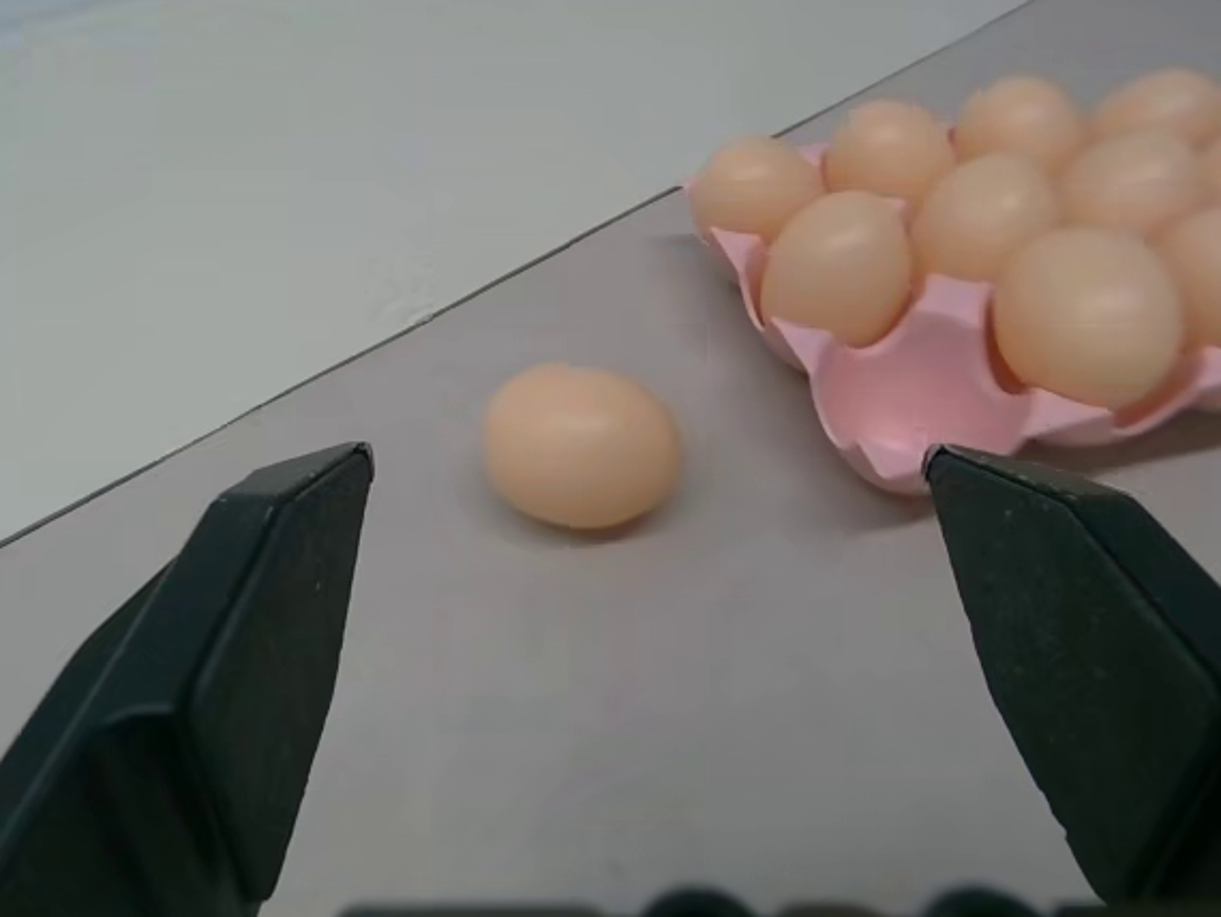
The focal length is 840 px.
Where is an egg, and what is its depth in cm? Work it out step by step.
Position in the image: (581, 448)
Edges: (483, 446), (682, 446)
Size in the image = 682 - 483 = 199 px
Physical size ≈ 4.7 cm
Depth = focal length · physical size / size in the image = 840 · 4.7 / 199 = 19.8 cm
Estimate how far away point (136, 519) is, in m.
0.212
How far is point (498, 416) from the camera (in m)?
0.193
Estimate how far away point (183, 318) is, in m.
0.272
